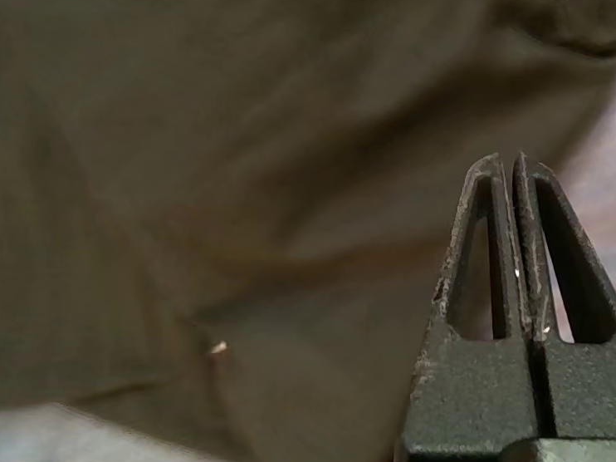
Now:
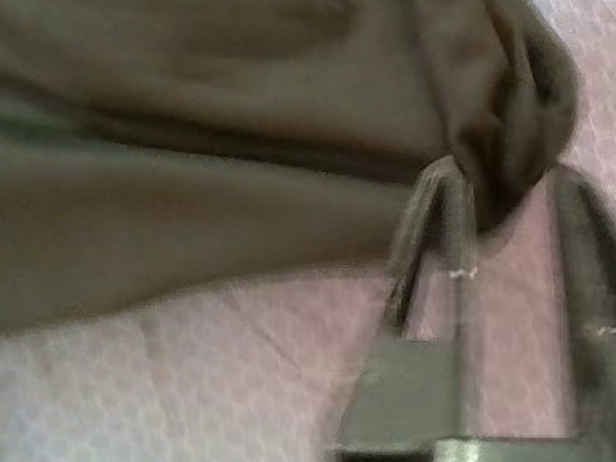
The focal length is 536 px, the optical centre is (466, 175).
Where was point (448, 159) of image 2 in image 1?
moved
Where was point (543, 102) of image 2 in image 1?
moved
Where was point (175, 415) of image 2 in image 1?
out of view
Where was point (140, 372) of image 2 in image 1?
out of view
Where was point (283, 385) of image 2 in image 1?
out of view
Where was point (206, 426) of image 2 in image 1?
out of view
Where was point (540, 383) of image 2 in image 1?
out of view
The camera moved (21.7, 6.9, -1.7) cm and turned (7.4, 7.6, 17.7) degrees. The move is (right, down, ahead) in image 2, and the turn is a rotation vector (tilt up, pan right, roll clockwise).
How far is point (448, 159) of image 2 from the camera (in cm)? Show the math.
Same point in image 1: it moved, so can't triangulate
Depth by eye ~ 13.1 cm
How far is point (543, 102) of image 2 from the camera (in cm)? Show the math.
Same point in image 1: it moved, so can't triangulate
Depth by eye ~ 13.0 cm
